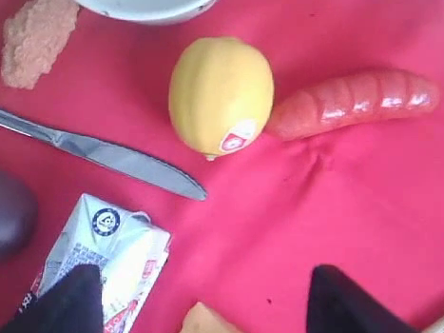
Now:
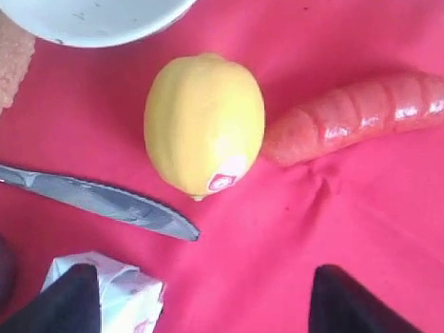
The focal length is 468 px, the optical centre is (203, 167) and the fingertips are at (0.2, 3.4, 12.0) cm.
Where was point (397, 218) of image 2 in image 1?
[380, 193]
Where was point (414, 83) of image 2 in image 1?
[400, 77]
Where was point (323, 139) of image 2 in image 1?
[322, 117]
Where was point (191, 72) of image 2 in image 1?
[214, 48]
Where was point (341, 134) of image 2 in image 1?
[337, 114]
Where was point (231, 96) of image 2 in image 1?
[248, 68]
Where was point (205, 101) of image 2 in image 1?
[225, 72]
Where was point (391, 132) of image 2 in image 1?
[378, 118]
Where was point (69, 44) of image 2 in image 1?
[114, 16]
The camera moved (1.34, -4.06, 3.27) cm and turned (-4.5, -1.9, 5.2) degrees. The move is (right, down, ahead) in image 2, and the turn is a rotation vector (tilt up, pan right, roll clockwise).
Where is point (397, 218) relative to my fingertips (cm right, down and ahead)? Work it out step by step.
In image 1: (380, 193)
Lens distortion: small
Corrected for the turn = (380, 193) rotated by (4.5, 1.9, -5.2) degrees = (398, 139)
Disparity in y = 139 - 218 = -79 px
Pixels from centre = 139 - 167 = -28 px
Depth = (focal length * move down - pixels from centre * move ahead) / disparity = (468 * (-4.06) - (-28) * 3.27) / (-79) = (-1900.08 - (-91.56)) / (-79) = -1808.52 / (-79) = 22.9 cm
Right of the camera = (x - centre x) * depth / focal length = (397 - 203) * 22.9 / 468 = 9.5 cm
Down from the camera = (y - centre y) * depth / focal length = (218 - 167) * 22.9 / 468 = 2.5 cm
From the fingertips = (right, down, depth) - fingertips = (9.5, 2.5, 22.9) - (0.2, 3.4, 12.0) = (9.3, -0.9, 10.9) cm
Between the fingers? no
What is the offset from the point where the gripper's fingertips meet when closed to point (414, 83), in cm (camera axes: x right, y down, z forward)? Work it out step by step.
In image 1: (400, 77)
Lens distortion: small
Corrected for the turn = (400, 77) rotated by (4.5, 1.9, -5.2) degrees = (412, 18)
Disparity in y = 18 - 83 = -65 px
Pixels from centre = 18 - 167 = -149 px
Depth = (focal length * move down - pixels from centre * move ahead) / disparity = (468 * (-4.06) - (-149) * 3.27) / (-65) = (-1900.08 - (-487.23)) / (-65) = -1412.85 / (-65) = 21.7 cm
Right of the camera = (x - centre x) * depth / focal length = (414 - 203) * 21.7 / 468 = 9.8 cm
Down from the camera = (y - centre y) * depth / focal length = (83 - 167) * 21.7 / 468 = -3.9 cm
From the fingertips = (right, down, depth) - fingertips = (9.8, -3.9, 21.7) - (0.2, 3.4, 12.0) = (9.6, -7.3, 9.7) cm
Between the fingers? no
